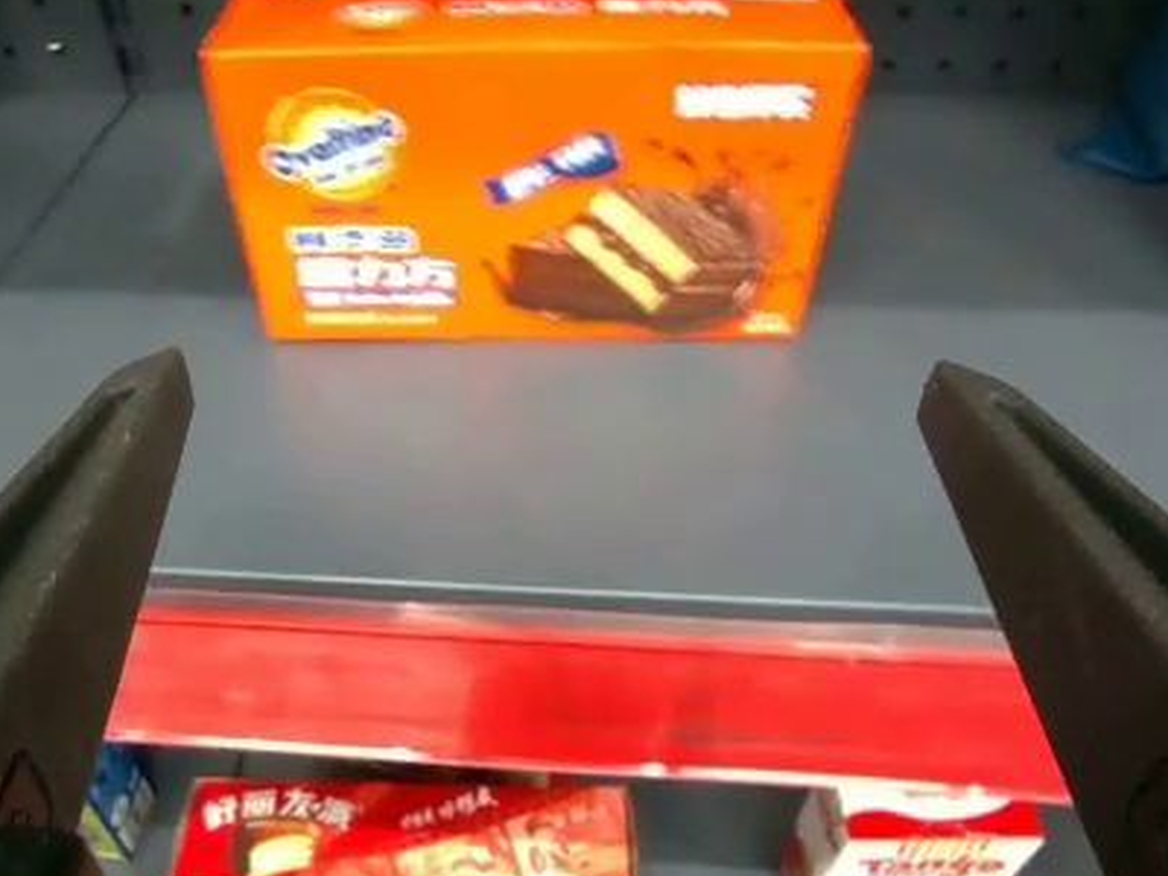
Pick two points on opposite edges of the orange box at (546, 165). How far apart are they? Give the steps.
True size ≈ 16.8 cm
Edge pixels: (224, 170), (840, 161)
Size in pixels = √((840 − 224)² + (170 − 161)²) = 616 px
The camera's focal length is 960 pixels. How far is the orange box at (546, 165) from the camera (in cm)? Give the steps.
Depth = focal length × true size / size in pixels = 960 × 16.8 / 616 = 26.2 cm
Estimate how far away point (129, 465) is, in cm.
10.2
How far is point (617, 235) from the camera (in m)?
0.27
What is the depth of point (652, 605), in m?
0.23
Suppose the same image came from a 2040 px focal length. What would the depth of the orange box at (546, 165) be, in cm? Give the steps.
Depth = focal length × true size / size in pixels = 2040 × 16.8 / 616 = 55.6 cm
